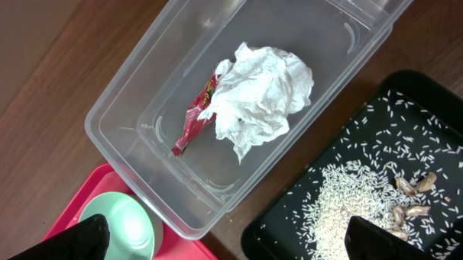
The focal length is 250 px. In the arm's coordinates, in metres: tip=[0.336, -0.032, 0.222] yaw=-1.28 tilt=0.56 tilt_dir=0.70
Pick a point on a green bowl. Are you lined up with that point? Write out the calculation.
Green bowl: pixel (131, 244)
Spot straight below the gripper: (271, 178)
Error right in the image ≈ -0.195 m
Error up in the image ≈ -0.097 m
Image right, in the arm's axes = (cos(yaw), sin(yaw)) = (cos(-1.28), sin(-1.28)) = (0.287, -0.958)
Image up, in the arm's axes = (-sin(yaw), cos(yaw)) = (0.958, 0.287)
Move = error right × image right + error up × image up = -0.195 × (0.287, -0.958) + (-0.097) × (0.958, 0.287) = (-0.149, 0.159) m
New position = tip + move = (0.336, -0.032) + (-0.149, 0.159) = (0.187, 0.127) m
Distance to move = √((-0.149)² + 0.159²) = 0.218 m
Lined up (within 0.02 m)? 0.218 ≥ 0.02, so no
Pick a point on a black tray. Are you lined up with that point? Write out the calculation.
Black tray: pixel (273, 251)
Spot straight below the gripper: (271, 178)
Error right in the image ≈ 0.002 m
Error up in the image ≈ -0.092 m
Image right, in the arm's axes = (cos(yaw), sin(yaw)) = (cos(-1.28), sin(-1.28)) = (0.287, -0.958)
Image up, in the arm's axes = (-sin(yaw), cos(yaw)) = (0.958, 0.287)
Move = error right × image right + error up × image up = 0.002 × (0.287, -0.958) + (-0.092) × (0.958, 0.287) = (-0.088, -0.028) m
New position = tip + move = (0.336, -0.032) + (-0.088, -0.028) = (0.248, -0.060) m
Distance to move = √((-0.088)² + (-0.028)²) = 0.092 m
Lined up (within 0.02 m)? 0.092 ≥ 0.02, so no
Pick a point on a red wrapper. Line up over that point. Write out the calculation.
Red wrapper: pixel (194, 126)
Spot straight below the gripper: (271, 178)
Error right in the image ≈ -0.099 m
Error up in the image ≈ 0.067 m
Image right, in the arm's axes = (cos(yaw), sin(yaw)) = (cos(-1.28), sin(-1.28)) = (0.287, -0.958)
Image up, in the arm's axes = (-sin(yaw), cos(yaw)) = (0.958, 0.287)
Move = error right × image right + error up × image up = -0.099 × (0.287, -0.958) + 0.067 × (0.958, 0.287) = (0.036, 0.114) m
New position = tip + move = (0.336, -0.032) + (0.036, 0.114) = (0.372, 0.082) m
Distance to move = √(0.036² + 0.114²) = 0.120 m
Lined up to begin with (within 0.02 m)? 0.120 ≥ 0.02, so no
